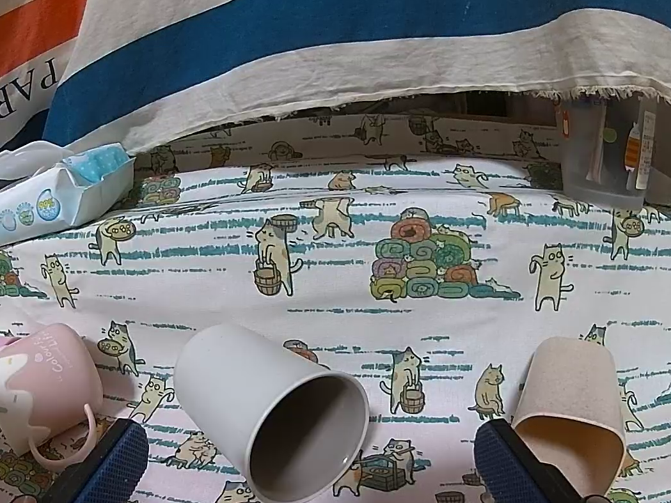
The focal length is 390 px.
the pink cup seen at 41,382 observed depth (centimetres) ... 23.0
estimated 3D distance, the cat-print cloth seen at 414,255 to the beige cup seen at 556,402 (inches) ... 5.2
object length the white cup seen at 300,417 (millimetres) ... 127
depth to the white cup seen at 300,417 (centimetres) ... 25.6
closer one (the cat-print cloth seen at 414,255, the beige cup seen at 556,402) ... beige cup
